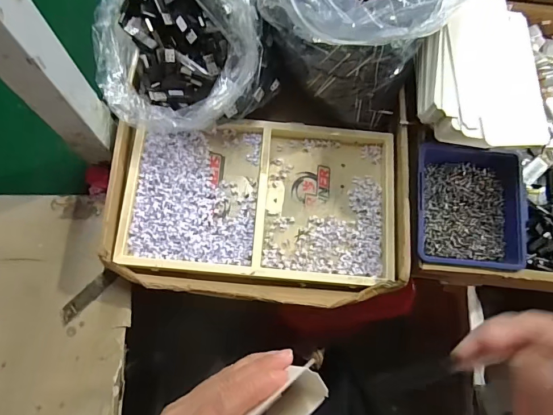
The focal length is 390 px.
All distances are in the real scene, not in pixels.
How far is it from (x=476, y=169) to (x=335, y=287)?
0.743 ft

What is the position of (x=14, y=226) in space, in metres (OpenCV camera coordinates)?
(-0.326, 0.024, 0.479)

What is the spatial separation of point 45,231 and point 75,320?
11.7 cm

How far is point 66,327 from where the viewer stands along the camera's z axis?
0.451m

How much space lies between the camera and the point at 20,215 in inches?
18.98

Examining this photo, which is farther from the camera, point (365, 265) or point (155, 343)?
point (155, 343)

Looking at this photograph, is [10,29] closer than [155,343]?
Yes

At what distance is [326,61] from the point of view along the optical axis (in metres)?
0.424

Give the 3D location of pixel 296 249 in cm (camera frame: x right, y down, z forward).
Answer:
(2.4, 5.1, 48.0)

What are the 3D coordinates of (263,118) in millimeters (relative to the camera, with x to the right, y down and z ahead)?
(-18, -122, 539)

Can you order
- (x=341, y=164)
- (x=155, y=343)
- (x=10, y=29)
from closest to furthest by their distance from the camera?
(x=10, y=29)
(x=341, y=164)
(x=155, y=343)

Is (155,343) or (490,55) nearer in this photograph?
(490,55)

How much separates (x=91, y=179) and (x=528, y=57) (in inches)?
20.59

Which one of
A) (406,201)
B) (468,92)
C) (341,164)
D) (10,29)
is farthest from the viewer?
(341,164)

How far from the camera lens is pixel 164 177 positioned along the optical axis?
47.2cm

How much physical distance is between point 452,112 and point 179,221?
1.064ft

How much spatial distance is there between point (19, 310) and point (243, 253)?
273 millimetres

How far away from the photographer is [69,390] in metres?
0.437

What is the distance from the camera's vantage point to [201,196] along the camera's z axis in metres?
0.483

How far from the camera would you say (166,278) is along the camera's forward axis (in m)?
0.449

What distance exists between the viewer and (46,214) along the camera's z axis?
18.92 inches

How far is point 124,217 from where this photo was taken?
18.00 inches

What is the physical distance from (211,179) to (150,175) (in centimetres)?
7.4
